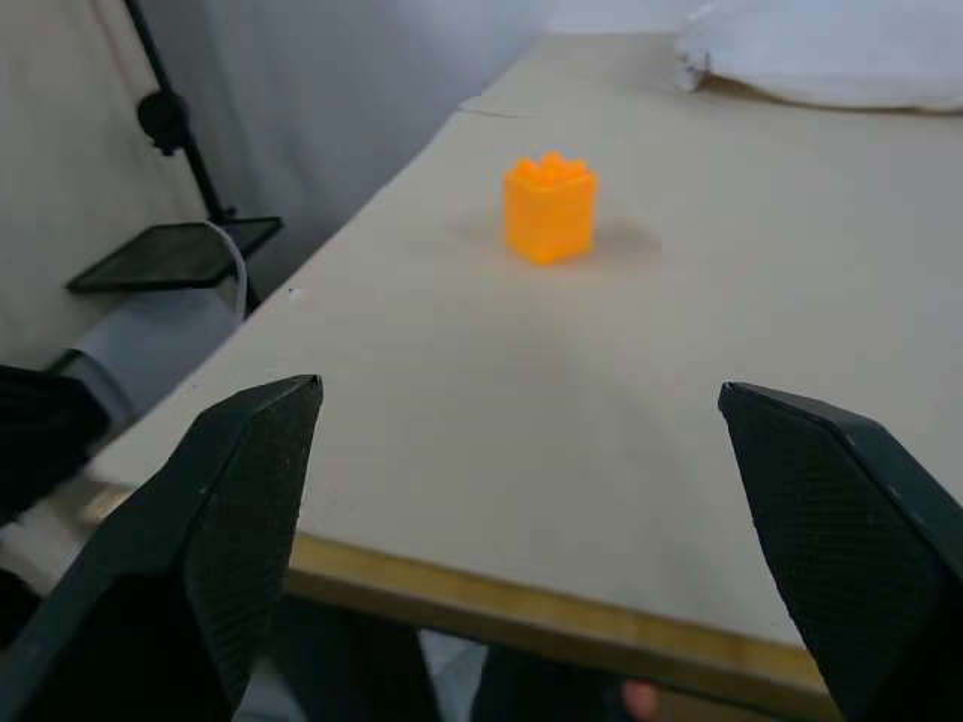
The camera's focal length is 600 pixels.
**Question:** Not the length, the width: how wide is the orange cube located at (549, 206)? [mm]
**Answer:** 47 mm

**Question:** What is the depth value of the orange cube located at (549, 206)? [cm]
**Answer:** 29 cm

